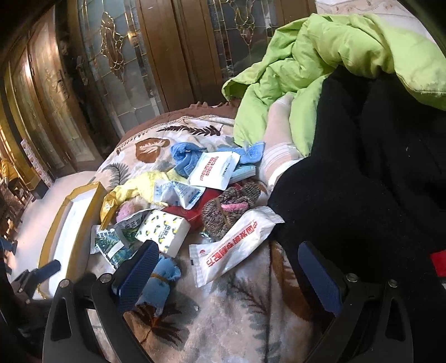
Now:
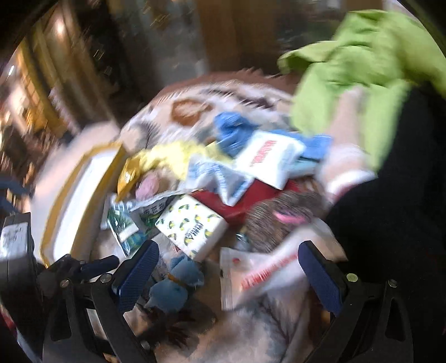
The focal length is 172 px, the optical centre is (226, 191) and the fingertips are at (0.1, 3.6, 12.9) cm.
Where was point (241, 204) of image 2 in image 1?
[198, 208]
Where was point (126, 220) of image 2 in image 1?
[111, 241]
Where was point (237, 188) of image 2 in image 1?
[193, 197]
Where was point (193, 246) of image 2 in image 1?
[165, 242]
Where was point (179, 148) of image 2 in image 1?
[146, 176]
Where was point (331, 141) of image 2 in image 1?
[265, 146]
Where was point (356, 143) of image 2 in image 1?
[286, 140]
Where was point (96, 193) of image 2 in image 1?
[82, 226]
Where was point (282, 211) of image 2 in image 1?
[225, 202]
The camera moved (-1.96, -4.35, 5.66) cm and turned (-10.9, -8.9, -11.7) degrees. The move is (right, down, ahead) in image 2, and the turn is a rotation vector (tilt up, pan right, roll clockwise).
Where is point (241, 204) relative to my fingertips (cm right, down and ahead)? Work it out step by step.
In image 1: (198, 208)
Lens distortion: small
Corrected for the turn = (198, 208) rotated by (10.9, 8.9, 11.7) degrees = (225, 172)
Shift in y = 172 − 204 = -32 px
Pixels from centre = 172 − 191 = -19 px
Depth = (focal length × move down − pixels from centre × move ahead) / shift = (172 × (-4.35) − (-19) × 5.66) / (-32) = (-748.2 − (-107.54)) / (-32) = -640.66 / (-32) = 20.0 cm
Right of the camera = (x − centre x) × depth / focal length = (241 − 226) × 20.0 / 172 = 1.7 cm
Down from the camera = (y − centre y) × depth / focal length = (204 − 191) × 20.0 / 172 = 1.5 cm
From the fingertips = (right, down, depth) − fingertips = (1.7, 1.5, 20.0) − (0.1, 3.6, 12.9) = (1.6, -2.1, 7.1) cm
Between the fingers? no
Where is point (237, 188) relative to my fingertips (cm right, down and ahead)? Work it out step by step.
In image 1: (193, 197)
Lens distortion: small
Corrected for the turn = (193, 197) rotated by (10.9, 8.9, 11.7) degrees = (223, 160)
Shift in y = 160 − 188 = -28 px
Pixels from centre = 160 − 191 = -31 px
Depth = (focal length × move down − pixels from centre × move ahead) / shift = (172 × (-4.35) − (-31) × 5.66) / (-28) = (-748.2 − (-175.46)) / (-28) = -572.74 / (-28) = 20.5 cm
Right of the camera = (x − centre x) × depth / focal length = (237 − 226) × 20.5 / 172 = 1.3 cm
Down from the camera = (y − centre y) × depth / focal length = (188 − 191) × 20.5 / 172 = -0.4 cm
From the fingertips = (right, down, depth) − fingertips = (1.3, -0.4, 20.5) − (0.1, 3.6, 12.9) = (1.2, -4.0, 7.6) cm
Between the fingers? no
